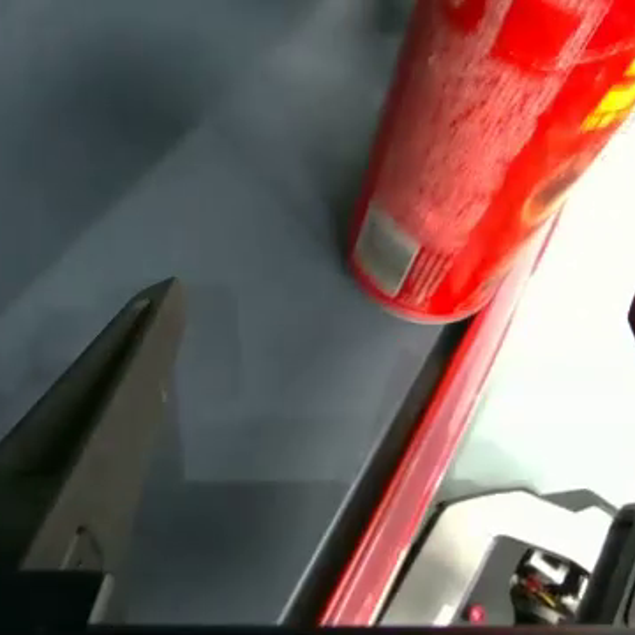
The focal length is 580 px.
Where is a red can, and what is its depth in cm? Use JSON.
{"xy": [528, 73], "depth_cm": 13.1}
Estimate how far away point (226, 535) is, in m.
0.181
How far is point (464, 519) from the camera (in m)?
0.977
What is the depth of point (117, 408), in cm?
9.0
